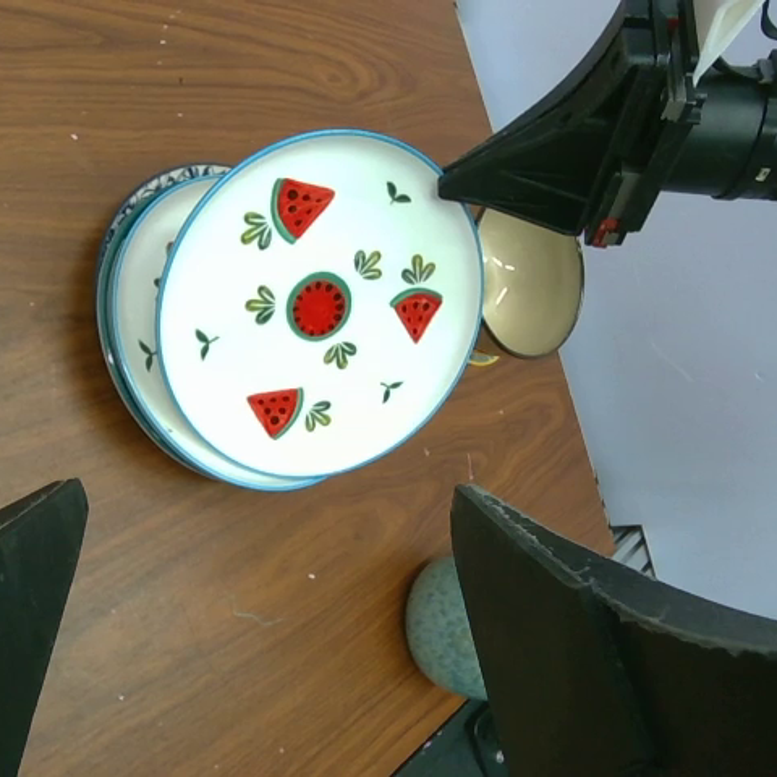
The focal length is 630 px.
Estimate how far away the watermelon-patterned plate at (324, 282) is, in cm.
36.7
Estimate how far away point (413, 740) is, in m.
0.480
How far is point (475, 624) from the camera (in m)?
0.129
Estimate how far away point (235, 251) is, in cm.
33.7
